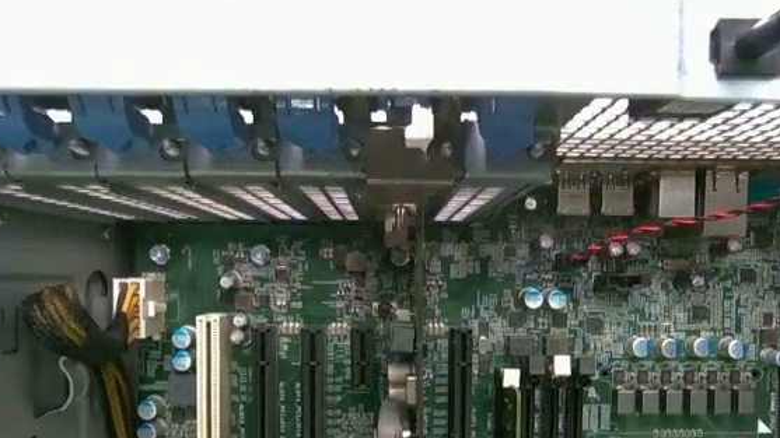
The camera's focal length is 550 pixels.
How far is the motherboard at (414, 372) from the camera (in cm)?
23.6
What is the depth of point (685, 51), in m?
0.084
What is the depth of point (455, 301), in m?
0.233
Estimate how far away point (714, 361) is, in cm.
23.6
